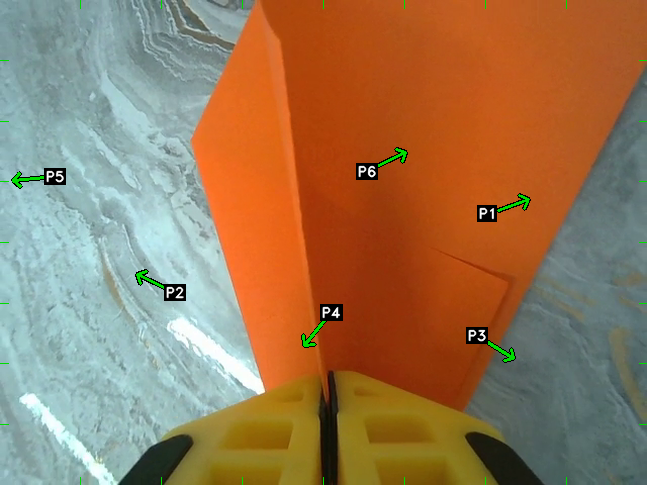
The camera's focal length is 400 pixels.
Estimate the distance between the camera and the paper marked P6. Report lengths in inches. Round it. 4 inches or so.
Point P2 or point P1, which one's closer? Point P1 is closer to the camera.
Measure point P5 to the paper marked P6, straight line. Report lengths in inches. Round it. 5 inches or so.
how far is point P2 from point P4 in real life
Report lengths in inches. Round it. About 2 inches apart.
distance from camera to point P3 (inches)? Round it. Somewhere near 3 inches.
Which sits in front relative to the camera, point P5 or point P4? It looks like point P4 is nearer.
